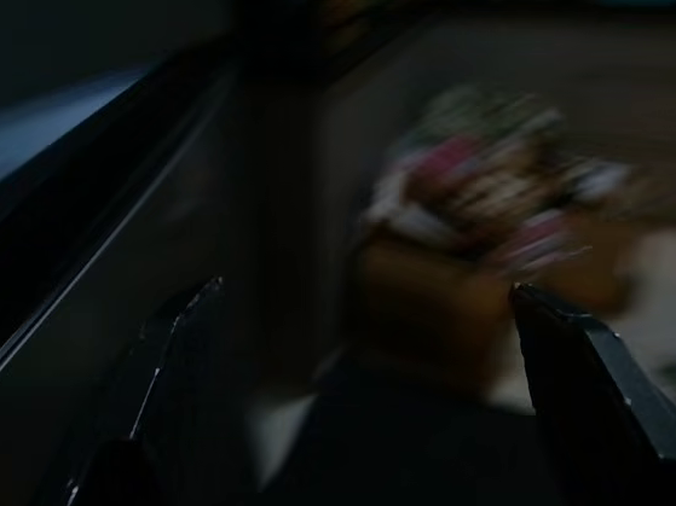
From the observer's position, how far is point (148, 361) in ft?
0.254

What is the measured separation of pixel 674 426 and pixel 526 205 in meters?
1.168

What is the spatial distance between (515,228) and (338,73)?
530 millimetres

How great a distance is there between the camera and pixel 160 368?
0.077 m

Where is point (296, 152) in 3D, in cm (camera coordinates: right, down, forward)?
(-7.6, -18.4, 89.9)

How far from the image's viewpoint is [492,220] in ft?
3.603

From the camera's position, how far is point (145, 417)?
70 mm

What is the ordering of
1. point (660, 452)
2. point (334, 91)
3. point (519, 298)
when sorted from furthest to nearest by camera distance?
1. point (334, 91)
2. point (519, 298)
3. point (660, 452)

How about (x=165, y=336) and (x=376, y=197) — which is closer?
(x=165, y=336)

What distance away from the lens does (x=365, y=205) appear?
1.115 m

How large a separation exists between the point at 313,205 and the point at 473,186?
42.7cm

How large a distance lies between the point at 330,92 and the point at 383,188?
0.312 metres

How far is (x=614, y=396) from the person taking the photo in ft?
0.246

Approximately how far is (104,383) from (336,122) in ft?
2.878

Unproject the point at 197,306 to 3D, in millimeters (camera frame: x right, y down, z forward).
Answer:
(-27, 10, 96)

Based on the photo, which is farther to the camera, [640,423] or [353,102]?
[353,102]

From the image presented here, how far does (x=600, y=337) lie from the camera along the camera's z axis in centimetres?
8.4

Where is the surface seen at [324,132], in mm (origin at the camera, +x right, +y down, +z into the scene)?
(-25, -218, 888)

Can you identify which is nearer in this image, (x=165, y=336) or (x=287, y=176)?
(x=165, y=336)

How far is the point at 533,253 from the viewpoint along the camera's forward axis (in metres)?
1.091

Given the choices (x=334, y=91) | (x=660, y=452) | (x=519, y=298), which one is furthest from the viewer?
(x=334, y=91)

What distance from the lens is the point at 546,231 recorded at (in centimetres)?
115.3

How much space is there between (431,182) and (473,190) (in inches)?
4.09
